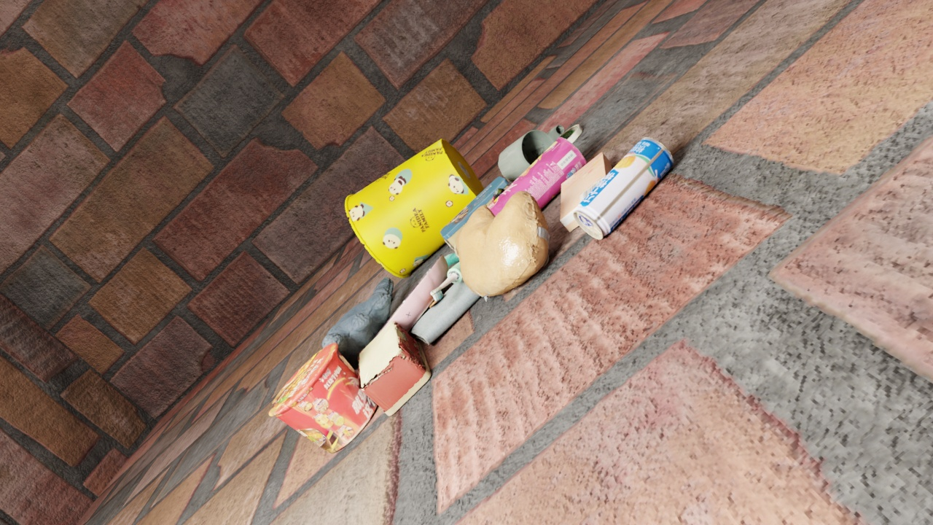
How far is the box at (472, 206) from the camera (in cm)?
133.1
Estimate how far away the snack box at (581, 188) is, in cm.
99.5
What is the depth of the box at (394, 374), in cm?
98.1
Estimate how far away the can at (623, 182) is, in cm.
84.0
